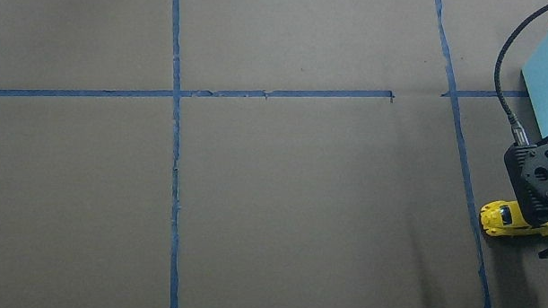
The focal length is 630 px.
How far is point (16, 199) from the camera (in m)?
0.839
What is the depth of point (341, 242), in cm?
82.3
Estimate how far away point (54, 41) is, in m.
0.929
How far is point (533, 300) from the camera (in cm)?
79.5
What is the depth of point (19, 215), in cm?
83.1
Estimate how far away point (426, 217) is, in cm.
83.3
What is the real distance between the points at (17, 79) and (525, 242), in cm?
72.8
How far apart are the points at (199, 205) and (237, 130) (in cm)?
12.4
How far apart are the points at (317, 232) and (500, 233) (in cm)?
23.7
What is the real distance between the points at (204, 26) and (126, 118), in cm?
18.8
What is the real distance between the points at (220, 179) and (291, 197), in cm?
9.8
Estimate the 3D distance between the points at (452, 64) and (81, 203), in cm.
57.4
